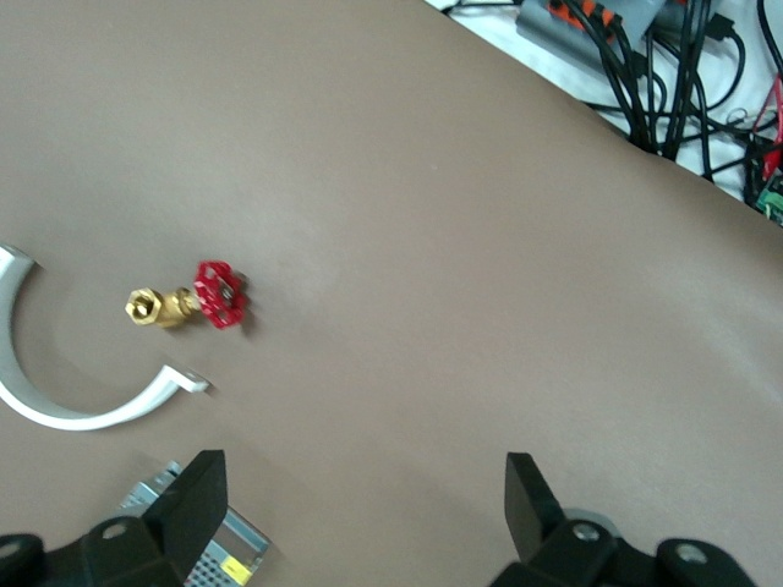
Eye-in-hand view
From the fingertips, the distance to the white curved bracket at (74,413) comes to 31 cm.
